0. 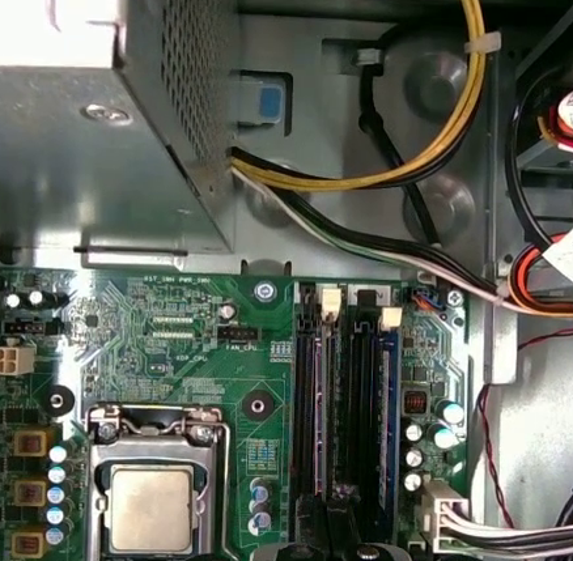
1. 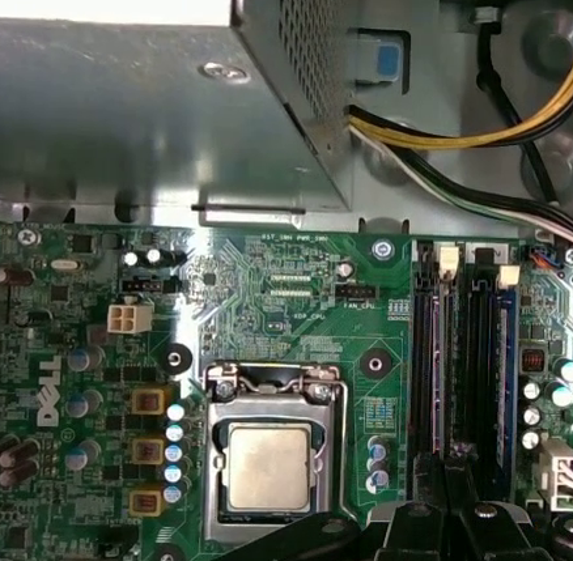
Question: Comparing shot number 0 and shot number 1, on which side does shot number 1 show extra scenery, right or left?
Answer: Left.

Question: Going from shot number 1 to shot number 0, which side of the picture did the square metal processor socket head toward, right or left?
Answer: Left.

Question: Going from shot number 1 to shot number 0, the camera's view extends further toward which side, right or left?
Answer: Right.

